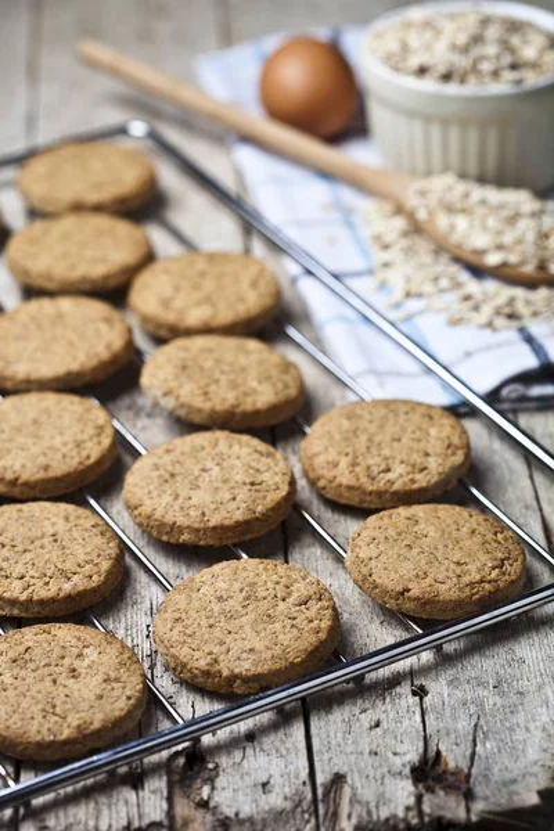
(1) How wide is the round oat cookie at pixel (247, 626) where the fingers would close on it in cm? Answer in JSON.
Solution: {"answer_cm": 6.3}
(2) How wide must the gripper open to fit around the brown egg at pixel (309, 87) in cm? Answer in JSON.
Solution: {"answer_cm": 4.3}
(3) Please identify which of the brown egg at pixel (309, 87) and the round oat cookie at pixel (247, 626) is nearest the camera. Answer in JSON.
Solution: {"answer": "round oat cookie"}
